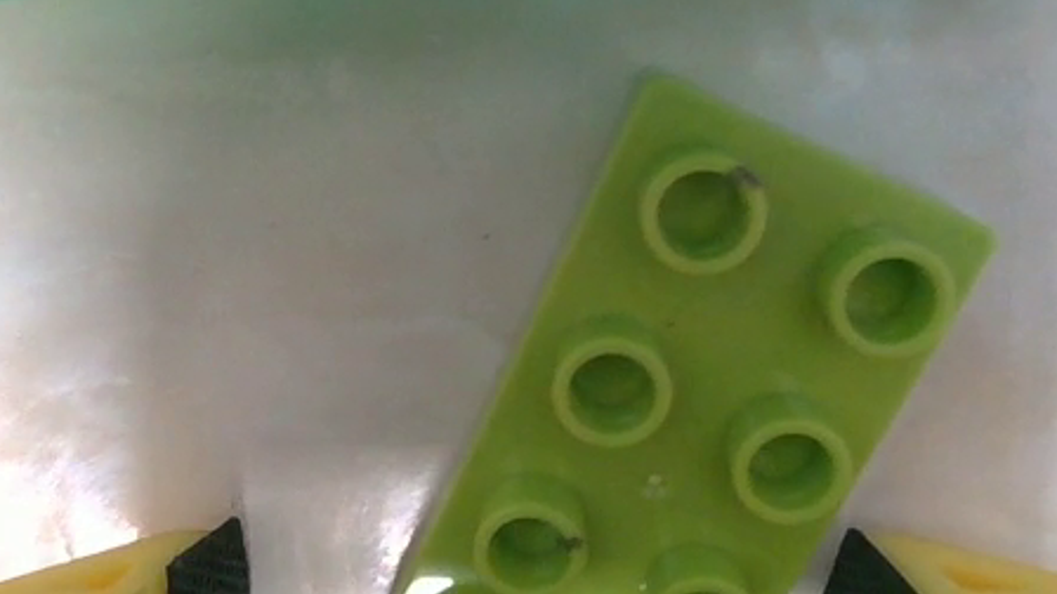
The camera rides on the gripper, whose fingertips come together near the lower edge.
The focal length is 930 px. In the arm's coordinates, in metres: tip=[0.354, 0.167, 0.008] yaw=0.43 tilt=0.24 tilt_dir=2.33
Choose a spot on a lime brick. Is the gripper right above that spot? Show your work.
Lime brick: pixel (687, 465)
Spot straight below the gripper: (539, 577)
Offset right in the image: about 0.014 m
Offset up in the image: about 0.013 m
Image right, in the arm's axes = (cos(yaw), sin(yaw)) = (cos(0.43), sin(0.43)) = (0.909, 0.417)
Image up, in the arm's axes = (-sin(yaw), cos(yaw)) = (-0.417, 0.909)
Move = offset right * image right + offset up * image up = 0.014 * (0.909, 0.417) + 0.013 * (-0.417, 0.909) = (0.007, 0.018) m
Goal = tip + move = (0.354, 0.167) + (0.007, 0.018) = (0.361, 0.185) m
Length of the move = sqrt(0.007^2 + 0.018^2) = 0.019 m
Lined up (within 0.02 m)? 0.019 < 0.02, so yes
